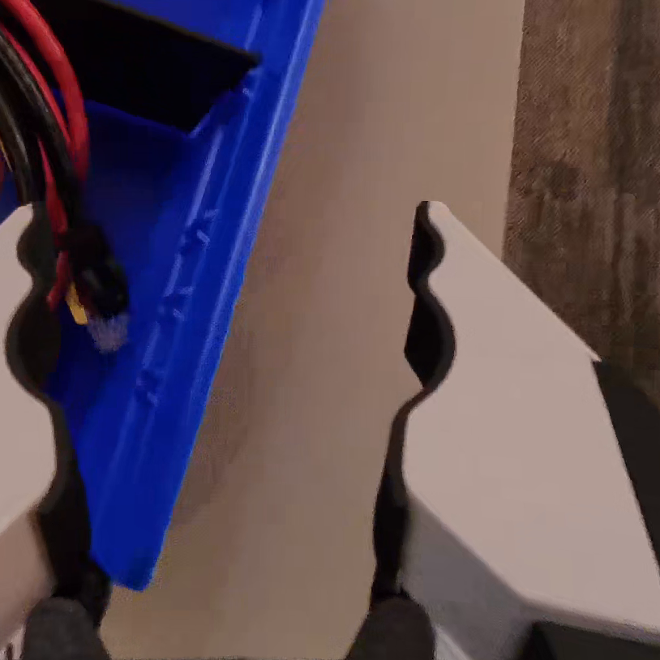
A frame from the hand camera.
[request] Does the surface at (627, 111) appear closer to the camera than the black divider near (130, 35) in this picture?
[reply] No.
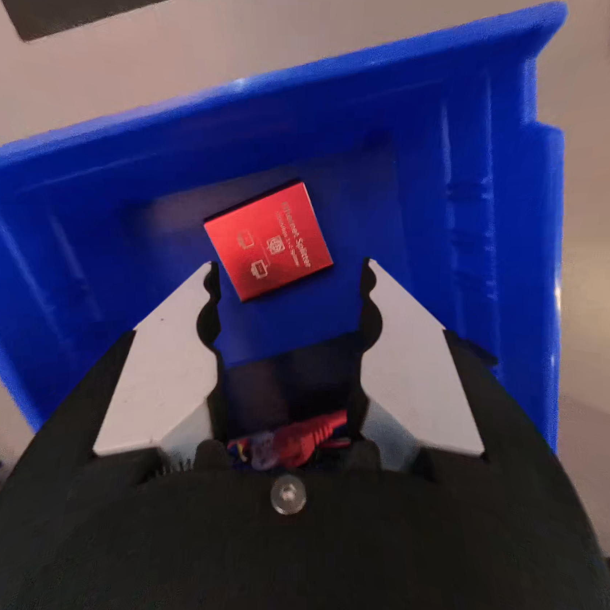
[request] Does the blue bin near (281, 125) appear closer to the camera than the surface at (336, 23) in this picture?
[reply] Yes.
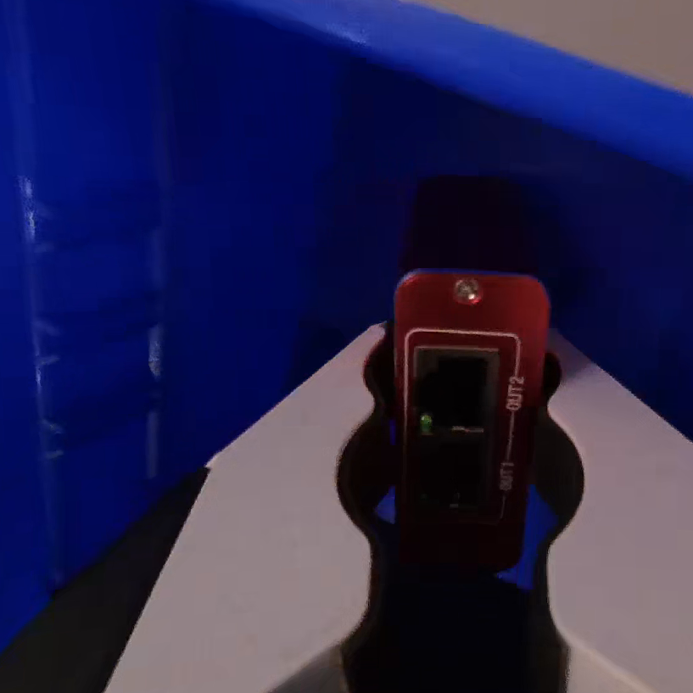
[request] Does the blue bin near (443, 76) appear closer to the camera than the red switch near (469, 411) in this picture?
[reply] Yes.
